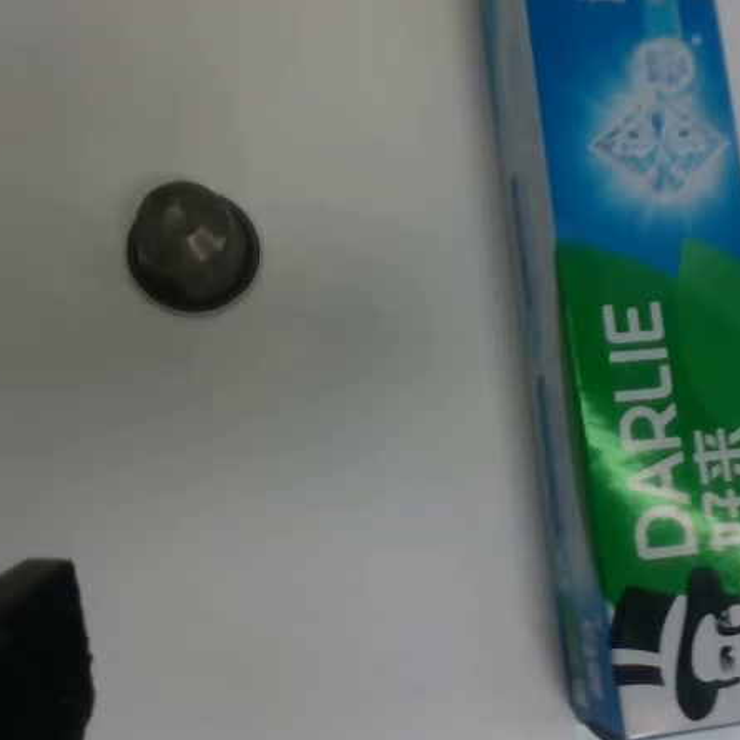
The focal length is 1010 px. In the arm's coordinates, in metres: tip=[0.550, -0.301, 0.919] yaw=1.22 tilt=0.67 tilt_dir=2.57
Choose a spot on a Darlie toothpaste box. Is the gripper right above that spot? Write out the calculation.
Darlie toothpaste box: pixel (684, 582)
Where the gripper would land: (369, 647)
Gap right in the picture ≈ 0.071 m
Gap up in the picture ≈ 0.014 m
Picture right, in the arm's axes = (cos(yaw), sin(yaw)) = (cos(1.22), sin(1.22)) = (0.344, 0.939)
Picture up, in the arm's axes = (-sin(yaw), cos(yaw)) = (-0.939, 0.344)
Move = gap right · picture right + gap up · picture up = 0.071 · (0.344, 0.939) + 0.014 · (-0.939, 0.344) = (0.011, 0.071) m
New position = tip + move = (0.550, -0.301) + (0.011, 0.071) = (0.561, -0.230) m
Length of the move = √(0.011² + 0.071²) = 0.072 m
Lined up (within 0.02 m)? 0.072 ≥ 0.02, so no
